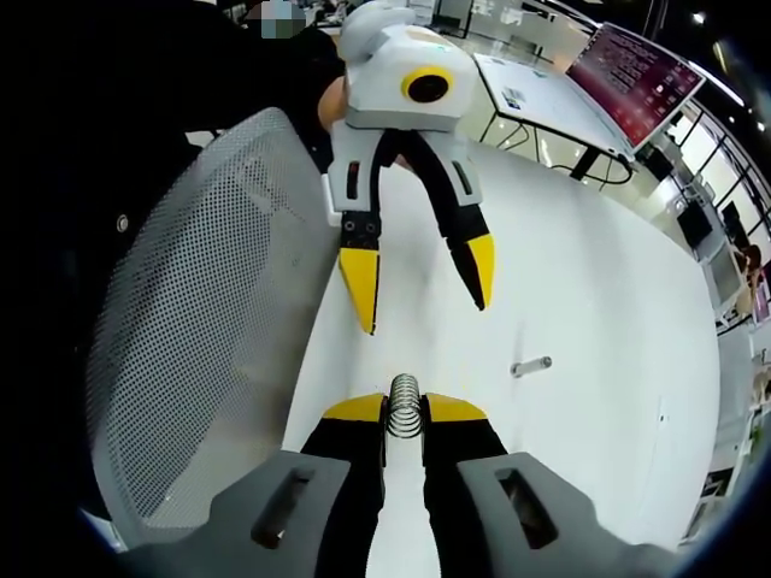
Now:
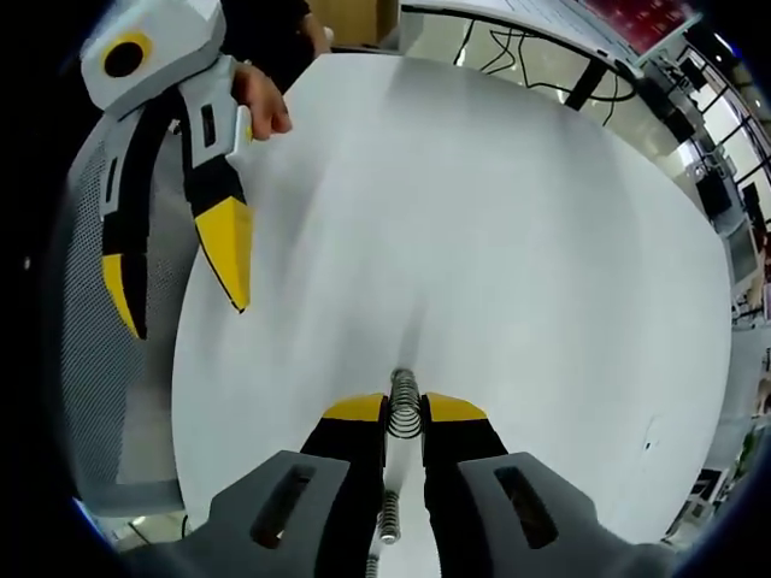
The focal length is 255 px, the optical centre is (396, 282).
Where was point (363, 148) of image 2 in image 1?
hidden
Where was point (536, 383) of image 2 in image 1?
[584, 367]
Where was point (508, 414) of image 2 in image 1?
[573, 388]
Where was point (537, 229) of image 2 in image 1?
[571, 272]
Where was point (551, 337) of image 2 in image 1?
[587, 338]
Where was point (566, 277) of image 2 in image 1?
[590, 301]
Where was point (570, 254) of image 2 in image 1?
[590, 287]
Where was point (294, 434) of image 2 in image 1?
hidden
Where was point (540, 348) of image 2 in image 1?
[583, 345]
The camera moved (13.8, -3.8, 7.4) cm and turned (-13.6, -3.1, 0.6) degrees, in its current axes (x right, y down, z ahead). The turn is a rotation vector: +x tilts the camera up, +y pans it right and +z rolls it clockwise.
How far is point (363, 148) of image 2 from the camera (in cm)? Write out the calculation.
In image 1: hidden, so can't triangulate
Depth ≈ 22.3 cm
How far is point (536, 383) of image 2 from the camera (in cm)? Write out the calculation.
In image 1: (584, 367)
Lens distortion: too large to triangulate
Depth ≈ 17.9 cm
